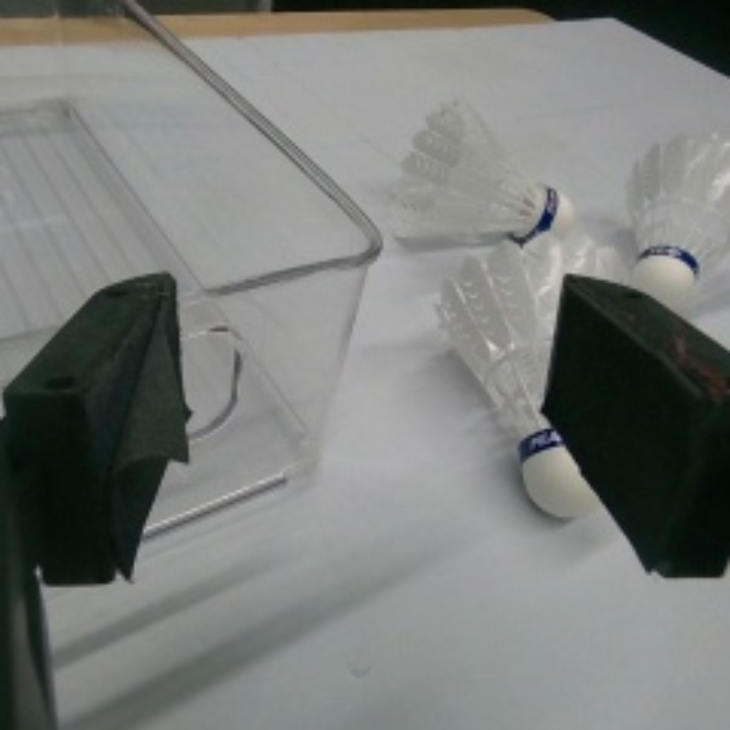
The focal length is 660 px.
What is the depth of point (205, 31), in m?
0.45
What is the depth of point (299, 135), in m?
0.35
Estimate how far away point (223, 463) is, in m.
0.17
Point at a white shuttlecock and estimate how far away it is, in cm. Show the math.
Pixel: (704, 187)
Edge pixels: (634, 165), (728, 247)
Size in pixels = √((728 − 634)² + (247 − 165)²) = 125 px
Actual size ≈ 5.7 cm
Depth = focal length × actual size / size in pixels = 660 × 5.7 / 125 = 30.1 cm
